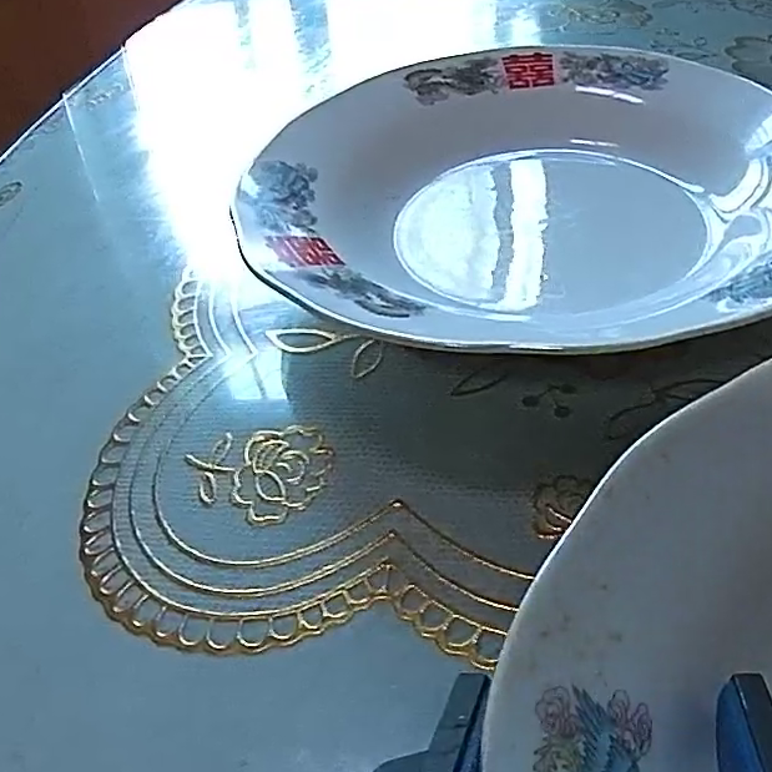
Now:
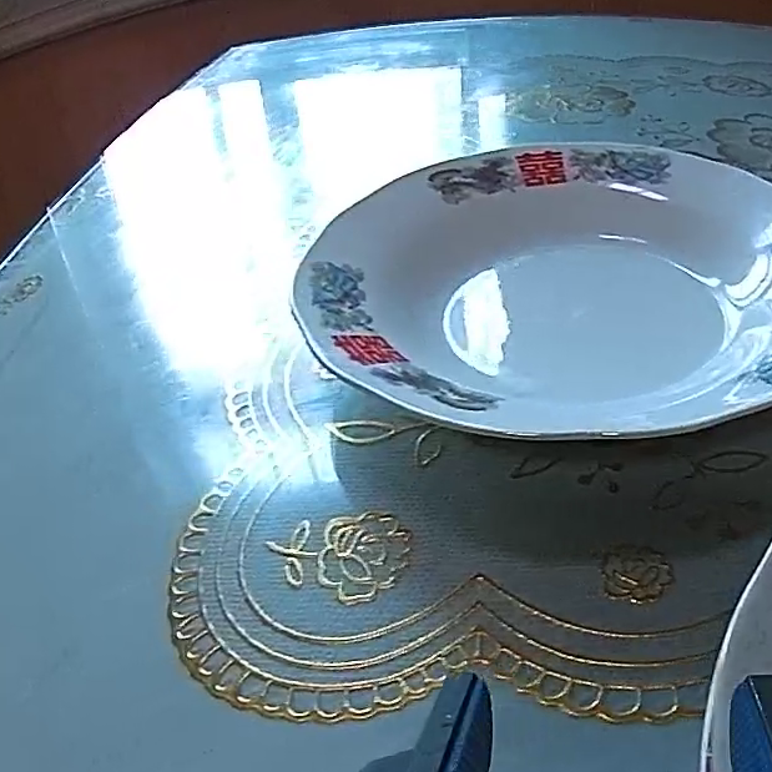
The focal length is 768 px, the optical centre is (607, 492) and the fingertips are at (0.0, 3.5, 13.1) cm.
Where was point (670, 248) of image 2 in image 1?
[655, 155]
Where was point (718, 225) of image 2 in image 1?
[711, 132]
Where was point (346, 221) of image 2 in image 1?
[309, 119]
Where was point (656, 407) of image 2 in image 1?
[614, 322]
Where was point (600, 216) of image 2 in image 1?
[584, 121]
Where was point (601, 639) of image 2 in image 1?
[519, 581]
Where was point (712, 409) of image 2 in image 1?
[673, 326]
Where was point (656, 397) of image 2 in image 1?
[617, 312]
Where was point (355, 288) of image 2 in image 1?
[304, 188]
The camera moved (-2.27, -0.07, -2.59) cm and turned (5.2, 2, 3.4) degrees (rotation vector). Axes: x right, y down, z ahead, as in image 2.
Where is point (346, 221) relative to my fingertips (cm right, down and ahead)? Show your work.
Match in image 1: (309, 119)
Lens distortion: too large to triangulate
Estimated depth ≈ 27.5 cm
Right of the camera ≈ -10.2 cm
Down from the camera ≈ -10.6 cm
Offset = (right, down, depth) - fingertips = (-10.2, -10.6, 27.5) - (0.0, 3.5, 13.1) = (-10.2, -14.1, 14.4) cm
If I closed now, would that point be between the fingertips? no
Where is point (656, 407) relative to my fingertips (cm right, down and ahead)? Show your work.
Match in image 1: (614, 322)
Lens distortion: small
With the camera's turn undone = (614, 322) rotated by (-5.2, -2, -3.4) degrees = (579, 394)
Shift in x = 579 - 656 = -77 px
Pixels from centre = 579 - 607 = -28 px
Depth = (focal length × move right - pixels from centre × move ahead) / shift = (768 × (-2.27) - (-28) × (-2.59)) / (-77) = (-1743.36 - 72.52) / (-77) = -1815.88 / (-77) = 23.6 cm
Right of the camera = (x - centre x) × depth / focal length = (656 - 607) × 23.6 / 768 = 1.5 cm
Down from the camera = (y - centre y) × depth / focal length = (407 - 492) × 23.6 / 768 = -2.6 cm
Offset = (right, down, depth) - fingertips = (1.5, -2.6, 23.6) - (0.0, 3.5, 13.1) = (1.5, -6.1, 10.5) cm
If I closed now, would that point be between the fingertips? no
